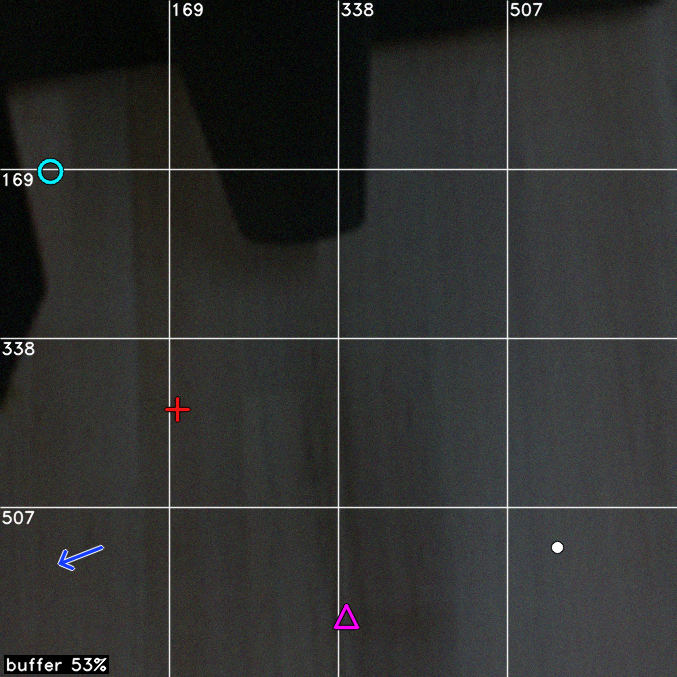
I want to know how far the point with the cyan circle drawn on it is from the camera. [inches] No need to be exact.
8
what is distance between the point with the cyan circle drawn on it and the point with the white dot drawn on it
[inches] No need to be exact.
7
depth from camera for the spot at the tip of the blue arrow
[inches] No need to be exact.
8
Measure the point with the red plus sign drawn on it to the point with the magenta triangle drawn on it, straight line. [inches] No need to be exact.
3
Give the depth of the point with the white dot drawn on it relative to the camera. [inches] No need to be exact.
8
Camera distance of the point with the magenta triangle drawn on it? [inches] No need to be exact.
8
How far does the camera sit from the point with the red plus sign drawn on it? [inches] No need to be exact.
8
